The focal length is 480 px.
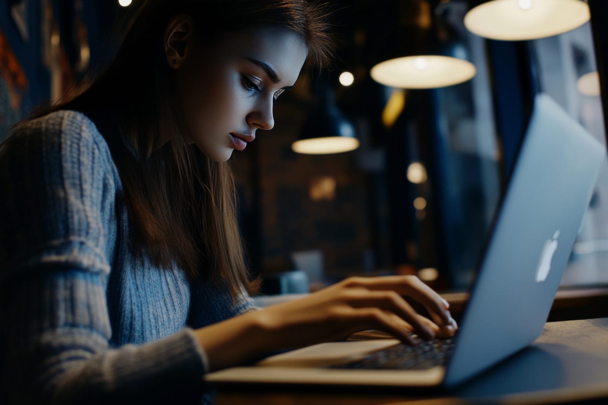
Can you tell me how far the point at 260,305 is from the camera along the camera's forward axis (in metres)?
1.64

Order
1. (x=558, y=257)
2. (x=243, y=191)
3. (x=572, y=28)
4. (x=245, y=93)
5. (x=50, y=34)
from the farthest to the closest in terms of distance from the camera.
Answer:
(x=243, y=191), (x=50, y=34), (x=572, y=28), (x=245, y=93), (x=558, y=257)

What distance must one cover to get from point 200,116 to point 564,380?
0.81m

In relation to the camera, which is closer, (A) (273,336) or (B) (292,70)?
(A) (273,336)

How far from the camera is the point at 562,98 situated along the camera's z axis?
250 centimetres

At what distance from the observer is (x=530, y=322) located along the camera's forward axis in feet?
2.05

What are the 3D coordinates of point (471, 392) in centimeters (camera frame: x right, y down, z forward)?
(15, 17, 42)

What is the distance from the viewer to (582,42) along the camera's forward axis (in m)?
2.35

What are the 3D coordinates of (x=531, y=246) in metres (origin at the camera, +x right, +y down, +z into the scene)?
(0.25, 0.05, 0.53)

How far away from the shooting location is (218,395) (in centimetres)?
48

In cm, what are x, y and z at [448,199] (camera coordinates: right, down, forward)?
(131, -3, 436)

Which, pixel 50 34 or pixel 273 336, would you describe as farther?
pixel 50 34

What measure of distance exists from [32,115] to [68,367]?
2.07ft

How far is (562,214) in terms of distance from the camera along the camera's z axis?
25.0 inches

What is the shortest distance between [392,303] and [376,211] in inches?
306

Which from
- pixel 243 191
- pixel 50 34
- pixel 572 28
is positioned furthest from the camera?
pixel 243 191

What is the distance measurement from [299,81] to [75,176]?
14.3 feet

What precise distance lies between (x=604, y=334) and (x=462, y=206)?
380 cm

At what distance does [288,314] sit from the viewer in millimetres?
546

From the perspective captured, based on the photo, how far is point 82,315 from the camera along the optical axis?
550 millimetres

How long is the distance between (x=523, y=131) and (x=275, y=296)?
1.51 metres

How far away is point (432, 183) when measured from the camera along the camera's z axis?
440cm

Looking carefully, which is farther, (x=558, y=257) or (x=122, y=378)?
(x=558, y=257)
